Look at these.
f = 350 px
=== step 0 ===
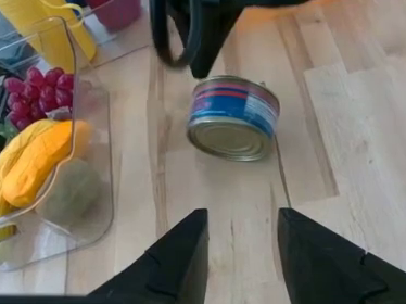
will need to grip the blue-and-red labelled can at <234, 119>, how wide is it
7.6 centimetres.
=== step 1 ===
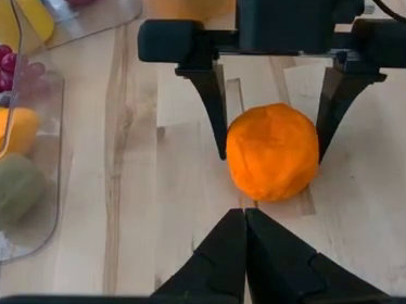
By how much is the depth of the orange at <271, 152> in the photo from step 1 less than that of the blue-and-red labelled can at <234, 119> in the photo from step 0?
4.3 centimetres.
